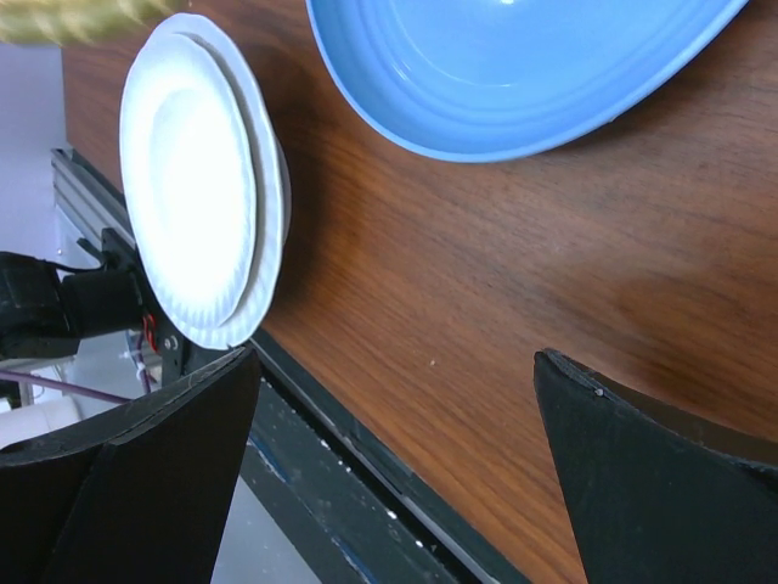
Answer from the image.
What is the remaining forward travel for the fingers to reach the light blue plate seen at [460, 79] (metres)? 0.113
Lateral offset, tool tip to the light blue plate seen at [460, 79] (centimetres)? right by 2.6
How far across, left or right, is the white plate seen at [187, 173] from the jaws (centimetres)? left by 14.4
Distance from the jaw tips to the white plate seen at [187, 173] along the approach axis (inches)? 7.7
